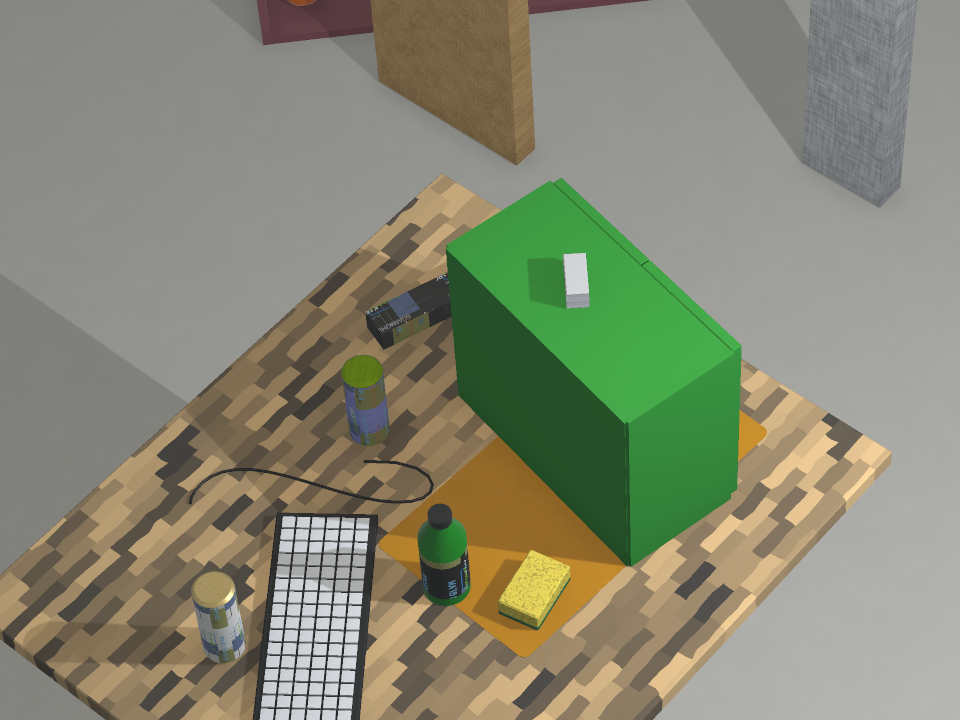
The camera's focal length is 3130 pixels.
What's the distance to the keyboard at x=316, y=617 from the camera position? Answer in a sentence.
In camera coordinates, the keyboard at x=316, y=617 has a depth of 12.8 ft.
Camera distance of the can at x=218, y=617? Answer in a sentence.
Along the camera's viewing axis, the can at x=218, y=617 is 12.5 ft out.
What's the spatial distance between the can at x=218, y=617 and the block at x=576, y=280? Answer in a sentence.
The can at x=218, y=617 and the block at x=576, y=280 are 2.0 ft apart.
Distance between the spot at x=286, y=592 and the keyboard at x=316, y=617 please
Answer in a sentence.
distance from the spot at x=286, y=592 to the keyboard at x=316, y=617 is roughly 0.2 ft
